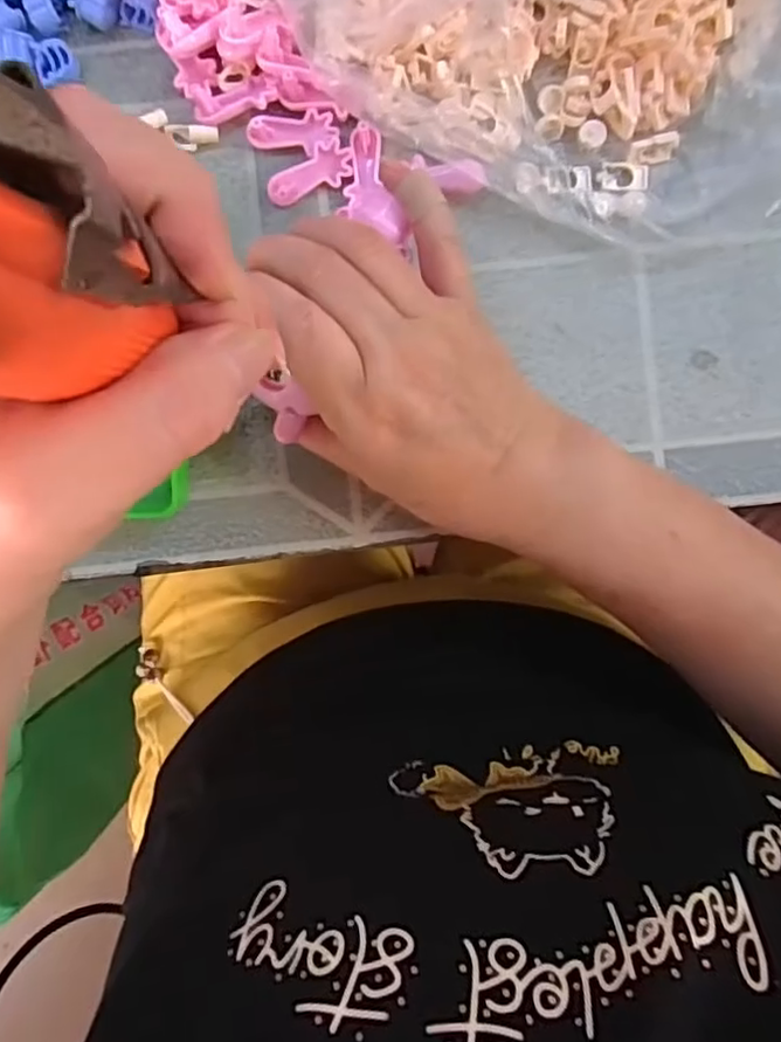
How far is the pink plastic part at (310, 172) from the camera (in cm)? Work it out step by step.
Edges: (266, 188), (352, 159)
Physical size ≈ 4.1 cm
Size in the image = √((352 - 266)² + (188 - 159)²) = 91 px
Focal length ≈ 700 px
Distance = focal length × physical size / size in the image = 700 × 4.1 / 91 = 31.5 cm
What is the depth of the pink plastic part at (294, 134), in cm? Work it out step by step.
Edges: (248, 140), (340, 129)
Physical size ≈ 4.2 cm
Size in the image = √((340 - 248)² + (140 - 129)²) = 93 px
Distance = focal length × physical size / size in the image = 700 × 4.2 / 93 = 31.6 cm
